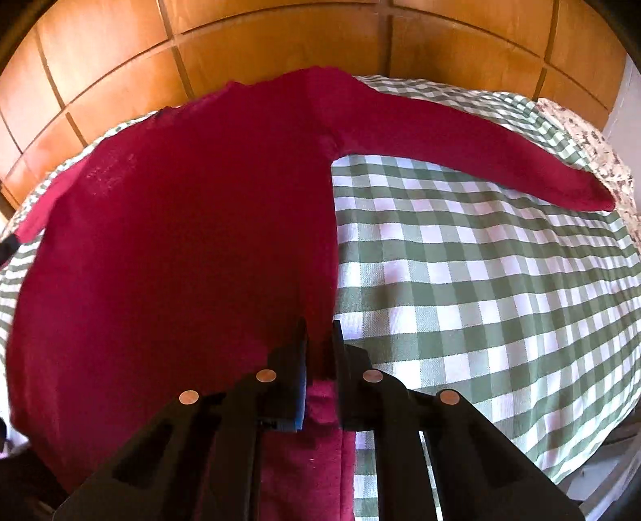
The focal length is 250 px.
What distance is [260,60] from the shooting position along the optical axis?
0.349m

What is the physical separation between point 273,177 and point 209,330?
0.372ft

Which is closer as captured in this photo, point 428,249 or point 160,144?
point 428,249

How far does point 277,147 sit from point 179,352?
0.549ft

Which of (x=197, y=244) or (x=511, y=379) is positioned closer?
(x=511, y=379)

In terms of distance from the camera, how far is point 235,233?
0.486ft

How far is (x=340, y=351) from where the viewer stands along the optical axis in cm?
9.2

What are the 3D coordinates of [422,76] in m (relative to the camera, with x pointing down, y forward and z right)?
(-0.369, 0.370, 0.203)

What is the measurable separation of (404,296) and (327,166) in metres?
0.108

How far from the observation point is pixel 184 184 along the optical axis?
18.2cm

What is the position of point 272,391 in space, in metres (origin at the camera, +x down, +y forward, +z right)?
(0.041, 0.070, -0.015)

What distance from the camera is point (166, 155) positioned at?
21.6 centimetres

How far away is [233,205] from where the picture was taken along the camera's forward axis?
161 mm

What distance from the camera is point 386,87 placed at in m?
0.295

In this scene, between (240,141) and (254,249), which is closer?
(254,249)

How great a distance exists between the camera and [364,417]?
6.3 centimetres

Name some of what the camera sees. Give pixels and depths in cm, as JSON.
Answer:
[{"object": "green checked bedcover", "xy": [481, 280], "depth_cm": 13.6}]

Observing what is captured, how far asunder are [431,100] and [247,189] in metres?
0.296
